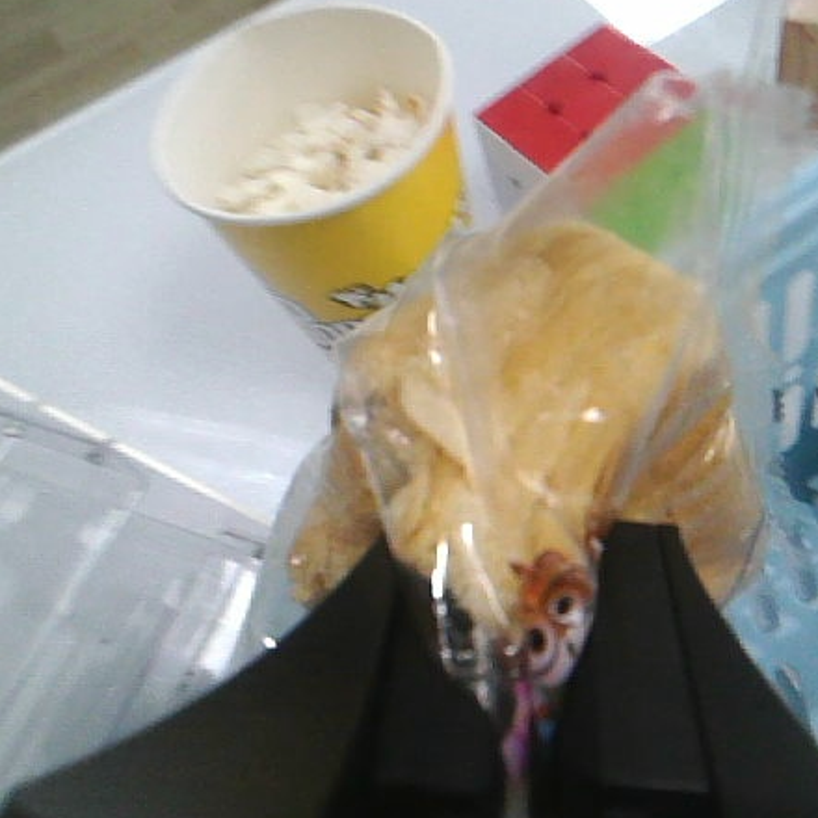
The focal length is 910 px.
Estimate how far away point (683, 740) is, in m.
0.076
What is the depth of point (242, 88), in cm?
38.2
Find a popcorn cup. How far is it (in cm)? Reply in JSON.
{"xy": [337, 257], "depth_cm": 35.8}
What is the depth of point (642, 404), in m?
0.115
